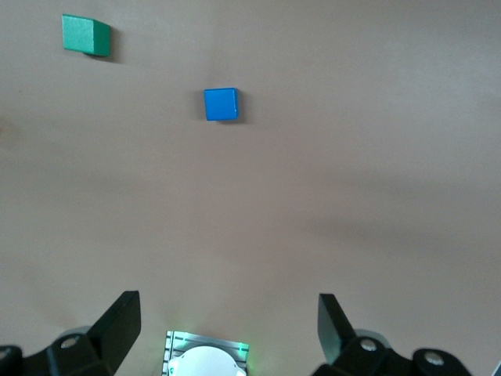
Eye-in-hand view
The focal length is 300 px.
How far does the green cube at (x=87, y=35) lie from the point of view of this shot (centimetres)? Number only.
45.9
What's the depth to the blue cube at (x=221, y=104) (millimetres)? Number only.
492
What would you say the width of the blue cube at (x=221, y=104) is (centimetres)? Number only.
5.6
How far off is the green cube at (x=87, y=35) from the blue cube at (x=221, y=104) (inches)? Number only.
8.9
